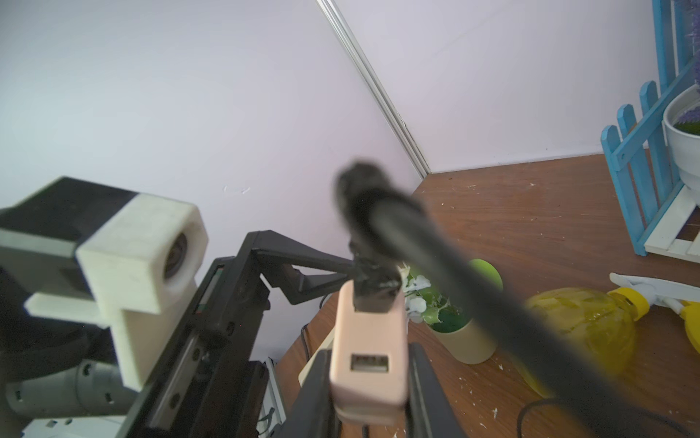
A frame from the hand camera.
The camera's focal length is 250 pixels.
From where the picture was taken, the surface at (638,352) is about 24.4 centimetres away.
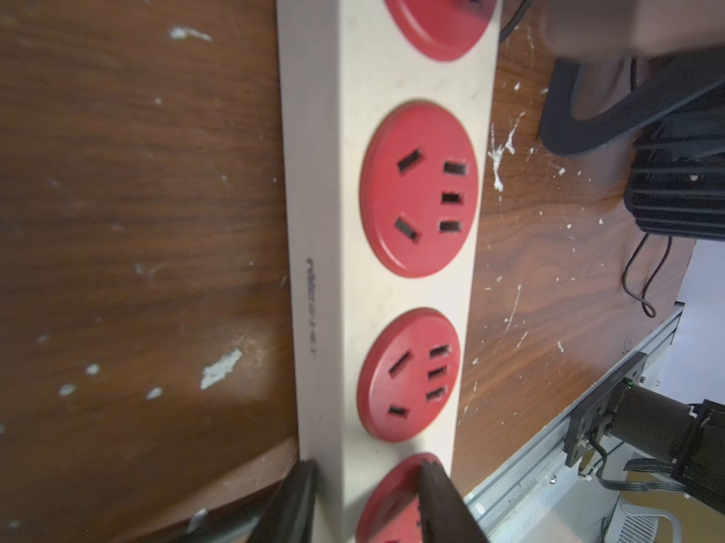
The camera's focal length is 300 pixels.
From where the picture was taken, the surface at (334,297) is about 7.0 centimetres away.
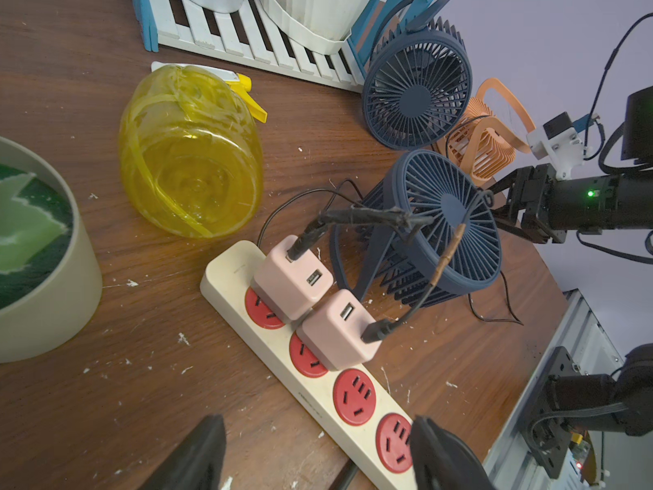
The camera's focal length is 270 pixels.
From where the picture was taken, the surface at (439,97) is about 36.5 centimetres away.
